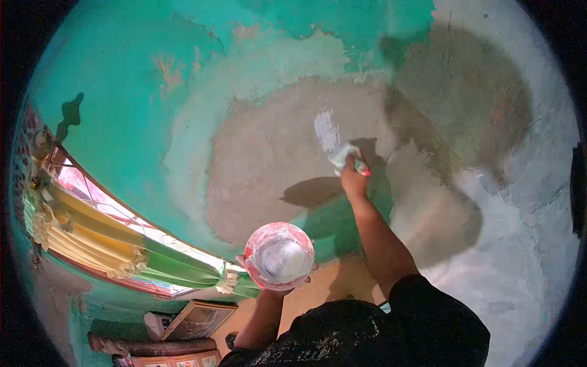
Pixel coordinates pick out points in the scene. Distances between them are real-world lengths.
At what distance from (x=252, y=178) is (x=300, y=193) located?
20.8cm

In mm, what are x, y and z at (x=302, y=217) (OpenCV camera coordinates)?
(18, 113, 777)

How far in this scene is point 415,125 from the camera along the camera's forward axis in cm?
40.6

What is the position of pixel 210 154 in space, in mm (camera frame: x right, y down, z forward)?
(-189, -77, 373)

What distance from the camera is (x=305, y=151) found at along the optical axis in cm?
49.5

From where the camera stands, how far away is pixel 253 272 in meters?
0.371

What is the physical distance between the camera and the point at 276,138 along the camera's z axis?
1.384ft

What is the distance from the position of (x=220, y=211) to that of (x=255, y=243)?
189 mm

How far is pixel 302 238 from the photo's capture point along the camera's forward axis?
1.287ft

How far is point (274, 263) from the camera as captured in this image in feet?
1.285

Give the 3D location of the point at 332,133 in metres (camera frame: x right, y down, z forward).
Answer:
(0.094, -0.153, 0.486)

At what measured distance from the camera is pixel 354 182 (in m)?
0.412

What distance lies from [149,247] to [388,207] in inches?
37.51

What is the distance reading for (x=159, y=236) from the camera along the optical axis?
0.554 metres

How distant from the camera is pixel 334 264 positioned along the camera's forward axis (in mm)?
1675
